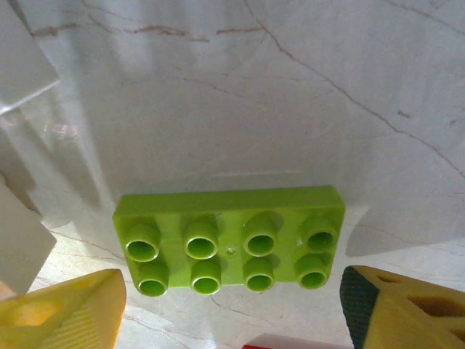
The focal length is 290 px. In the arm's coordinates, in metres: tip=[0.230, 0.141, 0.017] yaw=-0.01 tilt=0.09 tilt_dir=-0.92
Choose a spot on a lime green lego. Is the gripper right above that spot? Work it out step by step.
Lime green lego: at (229, 243)
Where the gripper would land: (233, 283)
Error right in the image ≈ -0.001 m
Error up in the image ≈ 0.018 m
Image right, in the arm's axes = (cos(yaw), sin(yaw)) = (cos(-0.01), sin(-0.01)) = (1.000, -0.010)
Image up, in the arm's axes = (-sin(yaw), cos(yaw)) = (0.010, 1.000)
Move = error right × image right + error up × image up = -0.001 × (1.000, -0.010) + 0.018 × (0.010, 1.000) = (-0.001, 0.018) m
Goal = tip + move = (0.230, 0.141) + (-0.001, 0.018) = (0.229, 0.159) m
Length of the move = √((-0.001)² + 0.018²) = 0.018 m
Lined up (within 0.02 m)? 0.018 < 0.02, so yes
